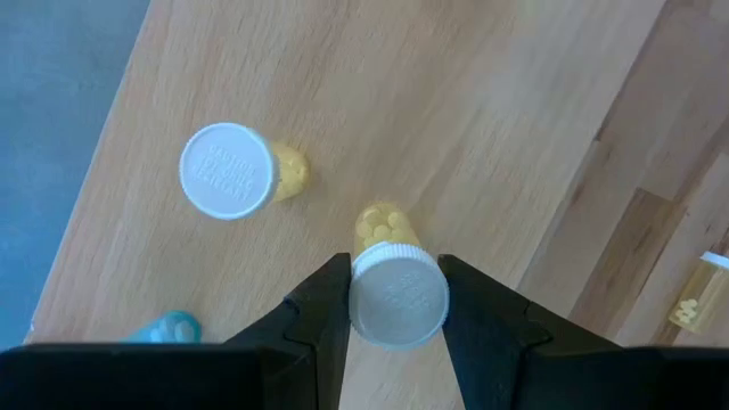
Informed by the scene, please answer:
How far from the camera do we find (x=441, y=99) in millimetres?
151

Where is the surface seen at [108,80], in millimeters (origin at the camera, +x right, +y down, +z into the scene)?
(-796, -394, 1124)

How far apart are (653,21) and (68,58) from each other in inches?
57.90

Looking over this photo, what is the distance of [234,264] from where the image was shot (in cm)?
16.4

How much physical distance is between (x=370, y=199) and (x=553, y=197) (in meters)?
0.08

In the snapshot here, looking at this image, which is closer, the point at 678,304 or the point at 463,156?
the point at 463,156

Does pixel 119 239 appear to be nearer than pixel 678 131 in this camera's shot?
Yes

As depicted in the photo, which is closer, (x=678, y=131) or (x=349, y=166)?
(x=349, y=166)

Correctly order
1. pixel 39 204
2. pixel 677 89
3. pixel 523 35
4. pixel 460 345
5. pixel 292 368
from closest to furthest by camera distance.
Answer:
pixel 292 368 < pixel 460 345 < pixel 523 35 < pixel 677 89 < pixel 39 204

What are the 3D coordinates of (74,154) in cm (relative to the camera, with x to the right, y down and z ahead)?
(-92.1, -17.0, 114.9)

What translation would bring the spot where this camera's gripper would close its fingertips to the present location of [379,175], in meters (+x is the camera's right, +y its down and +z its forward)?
(-0.005, -0.033, 0.046)

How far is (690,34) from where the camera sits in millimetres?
280

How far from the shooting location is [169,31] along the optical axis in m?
0.15

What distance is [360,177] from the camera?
156 mm

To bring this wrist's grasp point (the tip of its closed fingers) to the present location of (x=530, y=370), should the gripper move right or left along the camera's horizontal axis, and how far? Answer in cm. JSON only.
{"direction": "right", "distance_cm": 1.6}

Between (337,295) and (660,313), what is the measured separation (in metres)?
0.34

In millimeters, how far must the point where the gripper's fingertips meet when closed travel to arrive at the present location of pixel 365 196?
54

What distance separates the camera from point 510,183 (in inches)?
6.13

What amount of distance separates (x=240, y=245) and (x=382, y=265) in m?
0.10

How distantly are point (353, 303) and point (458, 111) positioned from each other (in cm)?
9.8

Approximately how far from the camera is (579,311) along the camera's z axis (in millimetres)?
306

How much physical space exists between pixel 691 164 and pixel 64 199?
150.4cm

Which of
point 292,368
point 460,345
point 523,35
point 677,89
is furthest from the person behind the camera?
point 677,89

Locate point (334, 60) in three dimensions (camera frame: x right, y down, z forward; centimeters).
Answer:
(-1.3, -6.0, 15.0)

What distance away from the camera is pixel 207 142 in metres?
0.10

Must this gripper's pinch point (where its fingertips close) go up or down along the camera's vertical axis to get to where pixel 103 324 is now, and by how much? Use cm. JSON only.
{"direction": "down", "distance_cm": 3.5}

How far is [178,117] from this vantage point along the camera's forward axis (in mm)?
158
